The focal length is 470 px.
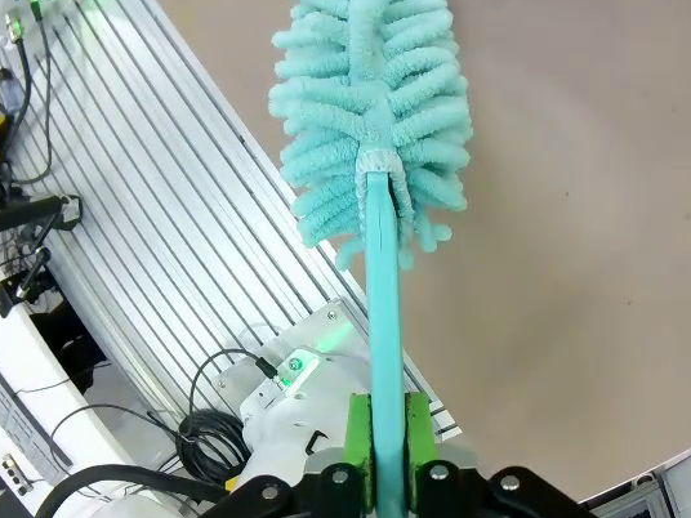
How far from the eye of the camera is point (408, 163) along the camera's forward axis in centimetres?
13.9

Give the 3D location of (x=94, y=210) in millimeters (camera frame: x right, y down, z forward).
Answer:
(-374, -76, 626)

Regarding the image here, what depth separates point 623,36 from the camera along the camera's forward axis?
27.6cm

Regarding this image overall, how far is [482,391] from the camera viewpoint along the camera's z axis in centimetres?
38.6

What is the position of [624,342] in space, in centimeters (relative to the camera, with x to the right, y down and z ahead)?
(23.4, 6.8, 33.9)

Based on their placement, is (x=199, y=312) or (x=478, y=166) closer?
(x=478, y=166)

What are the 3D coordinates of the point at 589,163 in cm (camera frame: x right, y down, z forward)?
(18.2, -7.4, 31.1)

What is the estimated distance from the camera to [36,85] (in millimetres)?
594

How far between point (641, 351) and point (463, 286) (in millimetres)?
169

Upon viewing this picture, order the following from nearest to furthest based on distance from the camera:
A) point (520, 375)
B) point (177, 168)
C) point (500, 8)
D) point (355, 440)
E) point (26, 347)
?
1. point (355, 440)
2. point (500, 8)
3. point (520, 375)
4. point (177, 168)
5. point (26, 347)

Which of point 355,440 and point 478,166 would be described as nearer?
point 355,440

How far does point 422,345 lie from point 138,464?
0.566 meters

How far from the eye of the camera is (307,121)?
0.139 meters

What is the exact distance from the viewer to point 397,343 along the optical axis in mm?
125

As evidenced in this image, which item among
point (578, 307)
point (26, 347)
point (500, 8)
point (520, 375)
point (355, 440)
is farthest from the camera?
point (26, 347)

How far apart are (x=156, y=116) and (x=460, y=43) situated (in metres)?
0.408

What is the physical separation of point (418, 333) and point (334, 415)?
0.148 metres

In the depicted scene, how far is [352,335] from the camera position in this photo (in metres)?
0.560

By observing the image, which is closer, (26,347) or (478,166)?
(478,166)

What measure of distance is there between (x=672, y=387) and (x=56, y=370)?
795 mm

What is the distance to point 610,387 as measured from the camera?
352 millimetres

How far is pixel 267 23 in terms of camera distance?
34.8cm

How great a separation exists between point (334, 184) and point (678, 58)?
312mm
